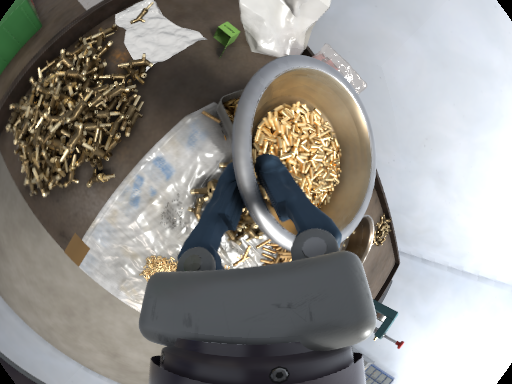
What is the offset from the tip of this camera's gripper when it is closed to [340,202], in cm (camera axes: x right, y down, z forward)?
(8.2, 2.4, 4.2)

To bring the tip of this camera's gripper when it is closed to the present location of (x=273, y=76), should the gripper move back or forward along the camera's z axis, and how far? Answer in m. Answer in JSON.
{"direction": "back", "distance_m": 0.026}

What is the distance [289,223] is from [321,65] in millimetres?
126

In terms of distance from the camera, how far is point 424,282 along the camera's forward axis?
1212 millimetres

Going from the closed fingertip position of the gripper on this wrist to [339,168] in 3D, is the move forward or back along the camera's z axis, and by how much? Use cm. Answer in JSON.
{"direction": "forward", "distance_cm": 4.6}

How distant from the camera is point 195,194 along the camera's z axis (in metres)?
0.34

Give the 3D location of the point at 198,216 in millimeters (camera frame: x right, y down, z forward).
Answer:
(-107, 45, 331)

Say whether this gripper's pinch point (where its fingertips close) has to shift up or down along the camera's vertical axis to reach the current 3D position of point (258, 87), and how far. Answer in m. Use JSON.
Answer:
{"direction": "up", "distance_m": 0.044}

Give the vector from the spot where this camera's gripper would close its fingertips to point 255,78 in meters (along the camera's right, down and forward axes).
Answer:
(0.001, -0.049, -0.032)

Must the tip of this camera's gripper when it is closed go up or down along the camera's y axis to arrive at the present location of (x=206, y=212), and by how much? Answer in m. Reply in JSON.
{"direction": "down", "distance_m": 0.025}

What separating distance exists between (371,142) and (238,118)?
0.14 metres

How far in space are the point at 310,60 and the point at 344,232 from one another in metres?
0.14

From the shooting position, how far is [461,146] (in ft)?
1.76

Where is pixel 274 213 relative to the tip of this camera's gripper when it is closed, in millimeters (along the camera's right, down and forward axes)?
(15, 30, 12)

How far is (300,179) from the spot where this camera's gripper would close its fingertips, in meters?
0.04

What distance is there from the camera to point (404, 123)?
0.79 metres

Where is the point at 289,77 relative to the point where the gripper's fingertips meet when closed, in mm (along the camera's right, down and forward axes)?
(26, -69, -7)

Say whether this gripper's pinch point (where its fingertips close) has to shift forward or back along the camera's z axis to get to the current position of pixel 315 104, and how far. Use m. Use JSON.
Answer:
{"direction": "forward", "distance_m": 0.033}

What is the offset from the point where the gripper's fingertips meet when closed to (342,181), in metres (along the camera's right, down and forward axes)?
(0.089, 0.003, 0.051)

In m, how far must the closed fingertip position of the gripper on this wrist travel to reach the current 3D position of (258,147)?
0.02
